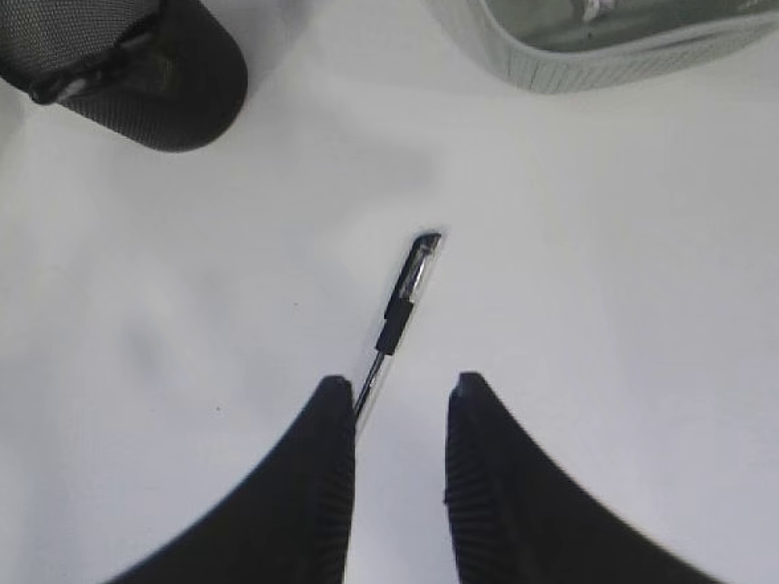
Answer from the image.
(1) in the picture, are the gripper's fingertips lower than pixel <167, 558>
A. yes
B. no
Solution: B. no
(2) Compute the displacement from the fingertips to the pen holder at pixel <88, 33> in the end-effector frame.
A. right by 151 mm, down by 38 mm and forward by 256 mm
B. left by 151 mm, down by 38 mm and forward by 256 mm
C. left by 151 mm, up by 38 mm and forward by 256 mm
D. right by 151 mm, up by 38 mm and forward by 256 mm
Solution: C. left by 151 mm, up by 38 mm and forward by 256 mm
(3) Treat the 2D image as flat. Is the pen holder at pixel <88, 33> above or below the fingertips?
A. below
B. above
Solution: B. above
